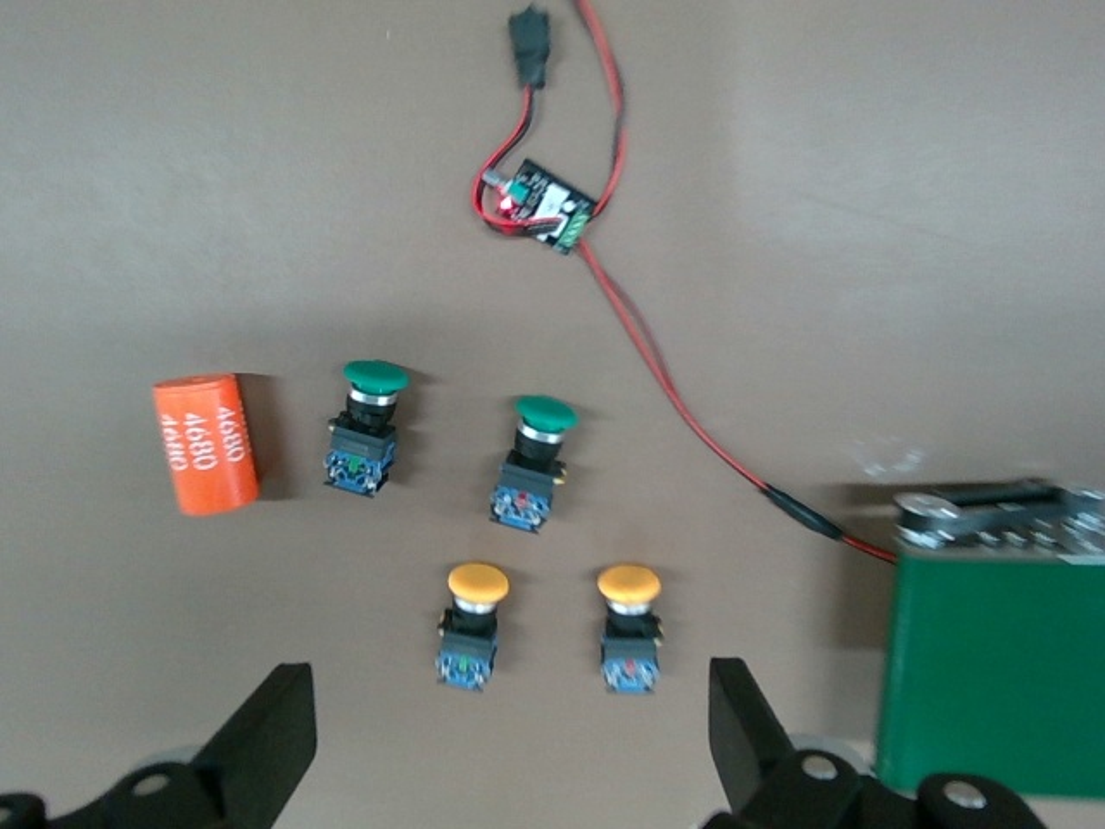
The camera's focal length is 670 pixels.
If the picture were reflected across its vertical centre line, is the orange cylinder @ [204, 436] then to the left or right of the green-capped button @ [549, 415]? right
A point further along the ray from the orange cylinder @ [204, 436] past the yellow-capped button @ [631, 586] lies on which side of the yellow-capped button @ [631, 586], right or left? right
